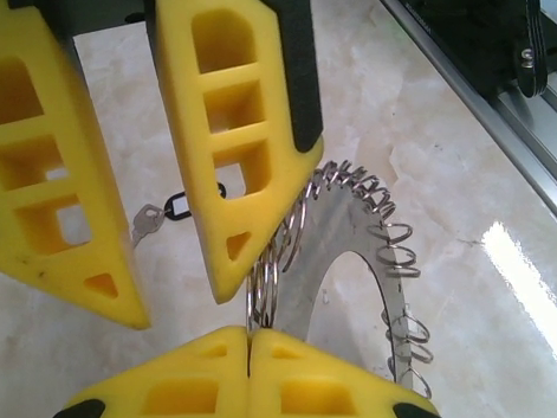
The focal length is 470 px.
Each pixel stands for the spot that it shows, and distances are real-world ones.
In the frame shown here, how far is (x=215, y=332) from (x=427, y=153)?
10.22 inches

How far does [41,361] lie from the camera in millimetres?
308

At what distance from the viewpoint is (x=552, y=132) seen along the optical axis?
0.989 feet

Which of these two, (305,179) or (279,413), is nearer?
(279,413)

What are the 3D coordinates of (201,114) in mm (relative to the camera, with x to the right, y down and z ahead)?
(-13, -17, 80)

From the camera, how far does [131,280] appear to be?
0.086m

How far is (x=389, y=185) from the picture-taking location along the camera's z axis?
0.311 meters

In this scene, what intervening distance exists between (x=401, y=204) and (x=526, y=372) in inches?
4.43

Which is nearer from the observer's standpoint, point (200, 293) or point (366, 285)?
point (366, 285)

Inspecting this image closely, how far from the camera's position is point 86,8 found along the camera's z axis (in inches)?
4.24

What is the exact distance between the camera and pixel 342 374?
0.243ft

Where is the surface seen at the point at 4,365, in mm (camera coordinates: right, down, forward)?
(-191, 109, 314)

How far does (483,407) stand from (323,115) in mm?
216

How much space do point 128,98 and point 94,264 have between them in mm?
381

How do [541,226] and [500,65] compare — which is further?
[500,65]

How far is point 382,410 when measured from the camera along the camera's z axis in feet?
0.212

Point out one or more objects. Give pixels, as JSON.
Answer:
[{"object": "keyring", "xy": [344, 230]}]

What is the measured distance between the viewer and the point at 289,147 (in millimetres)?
87
